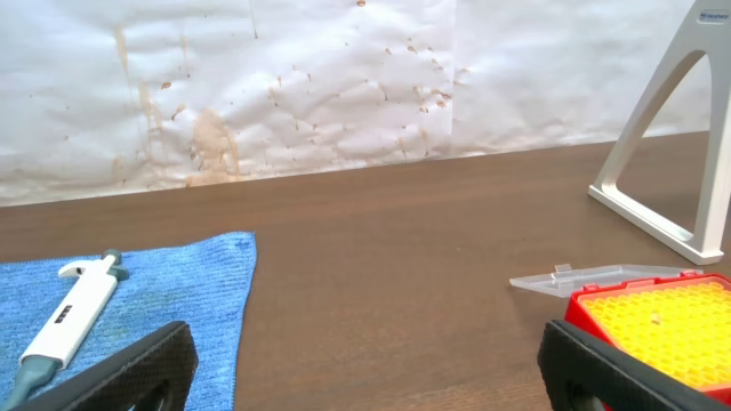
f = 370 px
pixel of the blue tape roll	Not visible
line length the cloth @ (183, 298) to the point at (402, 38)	18 in
